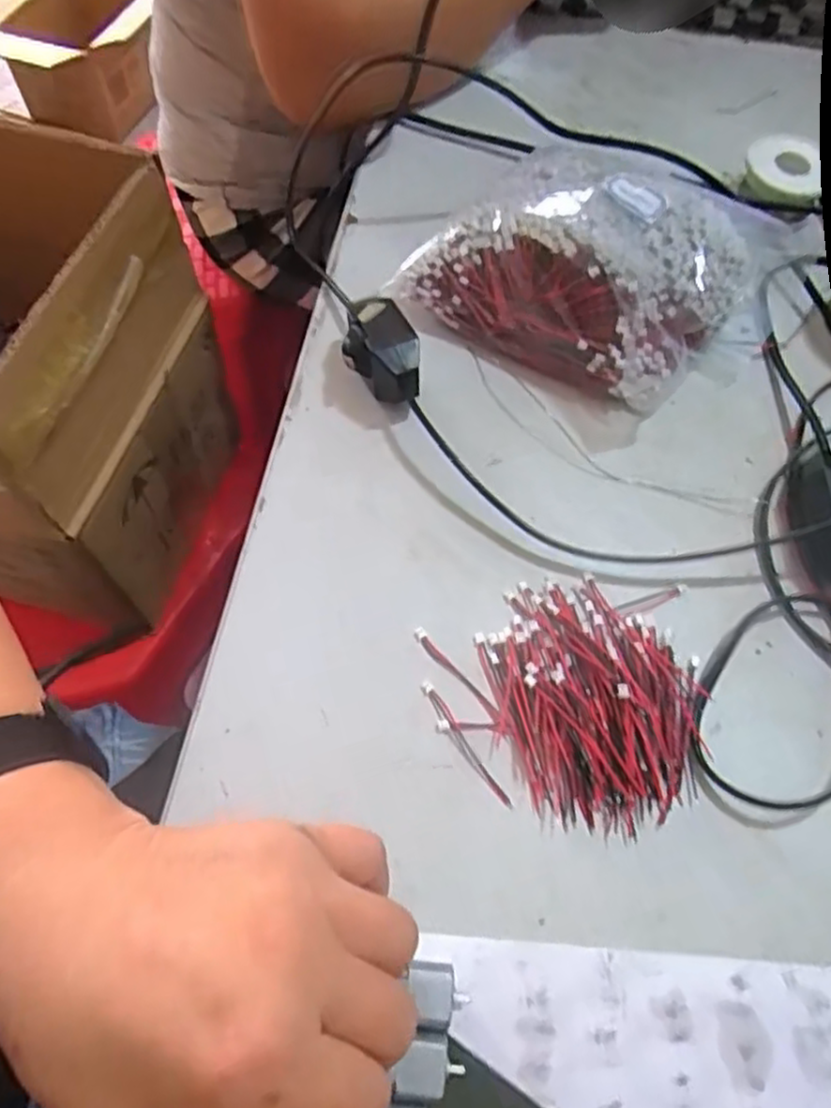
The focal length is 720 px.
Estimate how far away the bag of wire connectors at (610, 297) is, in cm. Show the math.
Opposite edges: (386, 289), (786, 226)
Real size ~ 21.4 cm
Size in pixels = sqrt((786 - 386)**2 + (289 - 226)**2) = 405 px
Depth = focal length * real size / size in pixels = 720 * 21.4 / 405 = 38.0 cm
